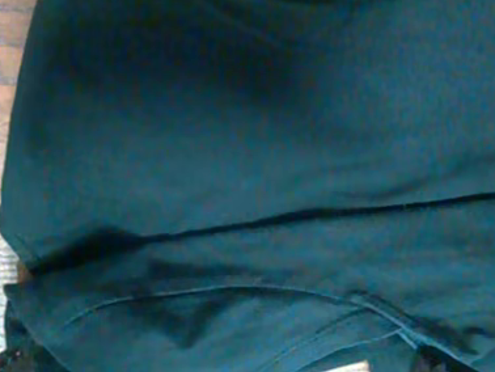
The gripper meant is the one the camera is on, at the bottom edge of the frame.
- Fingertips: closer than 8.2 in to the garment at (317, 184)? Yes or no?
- Yes
